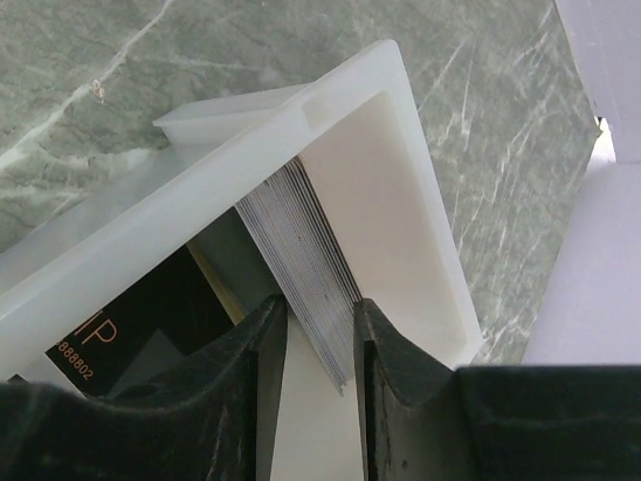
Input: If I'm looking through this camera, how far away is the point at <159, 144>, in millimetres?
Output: roughly 163mm
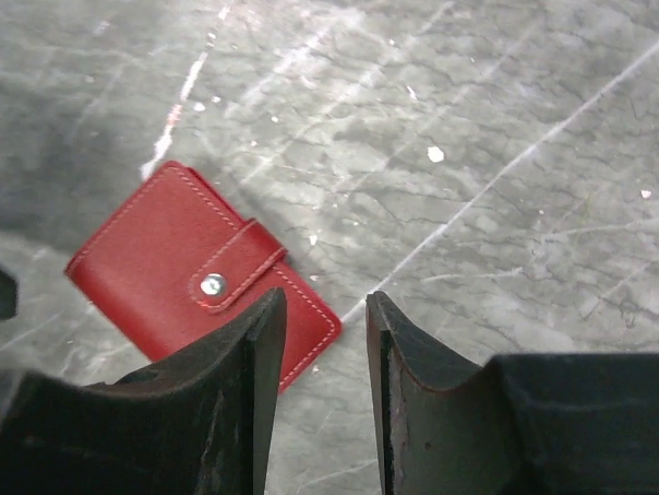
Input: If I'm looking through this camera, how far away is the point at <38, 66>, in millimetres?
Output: roughly 205mm
